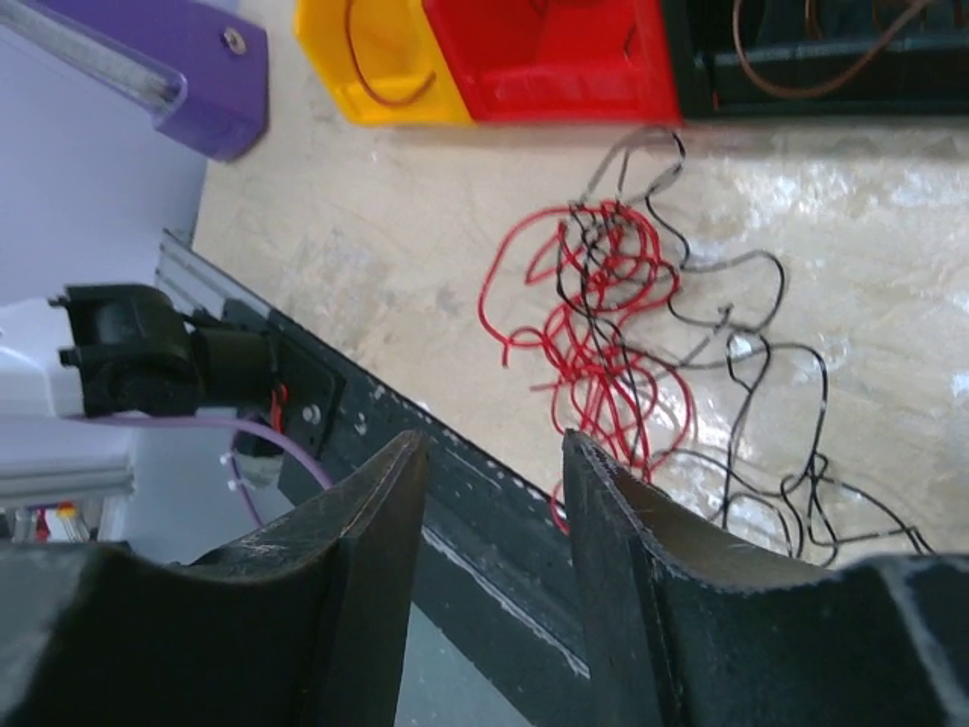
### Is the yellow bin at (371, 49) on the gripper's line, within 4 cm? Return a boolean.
False

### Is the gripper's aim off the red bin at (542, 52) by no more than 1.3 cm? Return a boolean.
False

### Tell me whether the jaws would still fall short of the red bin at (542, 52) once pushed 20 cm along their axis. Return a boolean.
True

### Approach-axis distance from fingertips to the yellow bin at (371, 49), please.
About 32.0 cm.

